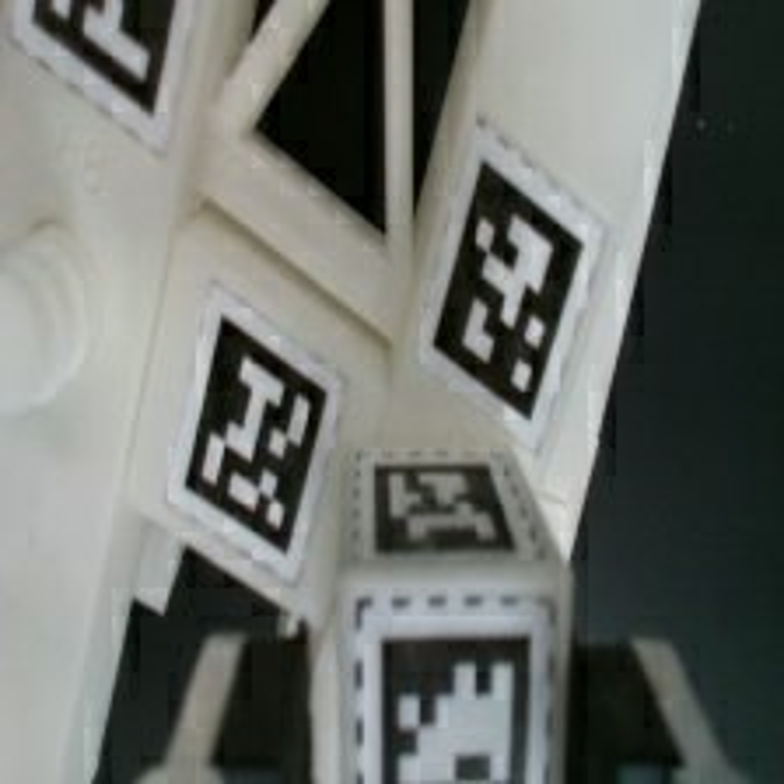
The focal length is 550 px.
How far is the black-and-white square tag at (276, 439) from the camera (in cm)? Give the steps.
Actual size ≈ 2.5 cm
Edge pixels: (187, 417), (326, 452)
Size in the image = √((326 - 187)² + (452 - 417)²) = 143 px
Distance from the camera = focal length × actual size / size in the image = 550 × 2.5 / 143 = 9.6 cm
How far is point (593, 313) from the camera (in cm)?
9.9
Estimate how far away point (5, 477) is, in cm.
9.9
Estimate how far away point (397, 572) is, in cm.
7.2
